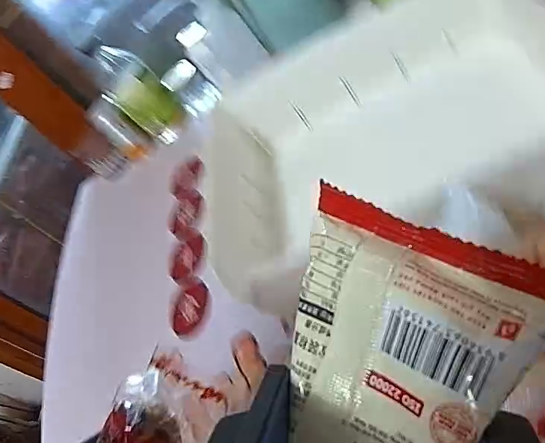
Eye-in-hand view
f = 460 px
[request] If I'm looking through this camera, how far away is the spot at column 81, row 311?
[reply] Approximately 23.3 inches
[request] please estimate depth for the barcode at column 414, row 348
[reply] Approximately 3.5 inches
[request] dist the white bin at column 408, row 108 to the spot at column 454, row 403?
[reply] Approximately 15.2 inches
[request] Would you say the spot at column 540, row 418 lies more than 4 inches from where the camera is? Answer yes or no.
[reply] Yes
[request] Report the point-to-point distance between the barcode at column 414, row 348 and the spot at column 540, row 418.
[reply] Approximately 8.0 inches
